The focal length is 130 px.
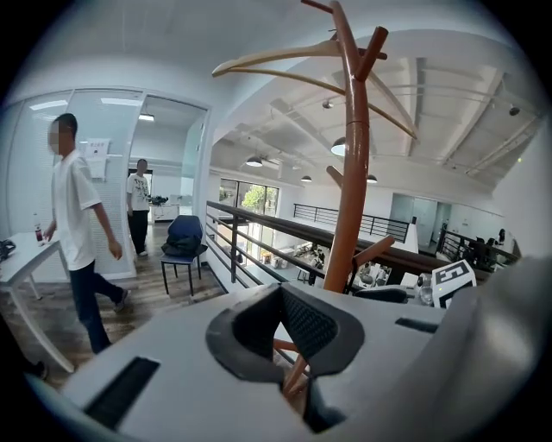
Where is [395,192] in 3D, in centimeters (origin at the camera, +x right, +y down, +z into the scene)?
(524.0, -119.6, 457.5)

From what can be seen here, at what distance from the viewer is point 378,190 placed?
5009 mm

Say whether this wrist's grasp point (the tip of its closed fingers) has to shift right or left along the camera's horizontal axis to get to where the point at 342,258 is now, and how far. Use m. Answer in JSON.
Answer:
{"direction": "right", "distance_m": 0.080}

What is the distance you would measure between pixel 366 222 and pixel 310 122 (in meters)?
4.926

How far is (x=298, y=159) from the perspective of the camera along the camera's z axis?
19.560ft

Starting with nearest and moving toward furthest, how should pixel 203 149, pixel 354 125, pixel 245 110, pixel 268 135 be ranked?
pixel 354 125
pixel 245 110
pixel 203 149
pixel 268 135

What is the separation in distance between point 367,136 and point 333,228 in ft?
23.642

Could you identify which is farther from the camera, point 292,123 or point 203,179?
point 292,123

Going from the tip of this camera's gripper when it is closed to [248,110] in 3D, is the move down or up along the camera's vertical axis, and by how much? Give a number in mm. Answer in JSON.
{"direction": "up", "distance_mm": 1385}

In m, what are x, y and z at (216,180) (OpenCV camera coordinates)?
(-2.475, -1.596, 4.942)

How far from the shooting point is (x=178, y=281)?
1409mm

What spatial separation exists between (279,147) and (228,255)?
4.977m

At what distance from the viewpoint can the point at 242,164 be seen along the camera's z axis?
17.148ft

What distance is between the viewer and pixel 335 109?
101.44 inches

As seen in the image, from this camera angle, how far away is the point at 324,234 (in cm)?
64.9

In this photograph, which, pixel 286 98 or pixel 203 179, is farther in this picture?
pixel 286 98

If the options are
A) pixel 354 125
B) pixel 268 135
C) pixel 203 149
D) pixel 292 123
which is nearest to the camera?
pixel 354 125

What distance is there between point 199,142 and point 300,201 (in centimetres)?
707.7

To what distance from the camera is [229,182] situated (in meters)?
5.700

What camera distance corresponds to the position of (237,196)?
6.135 metres

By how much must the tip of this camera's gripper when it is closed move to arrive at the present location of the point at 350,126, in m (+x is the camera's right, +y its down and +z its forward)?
(0.093, -0.182, 0.033)

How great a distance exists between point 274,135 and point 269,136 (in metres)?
0.192

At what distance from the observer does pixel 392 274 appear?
402 mm

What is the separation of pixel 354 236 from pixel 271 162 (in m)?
5.081

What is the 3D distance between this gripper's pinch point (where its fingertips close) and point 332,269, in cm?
9.2

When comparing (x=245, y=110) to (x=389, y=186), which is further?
(x=389, y=186)

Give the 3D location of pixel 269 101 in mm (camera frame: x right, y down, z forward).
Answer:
(-85, -1272, 1115)
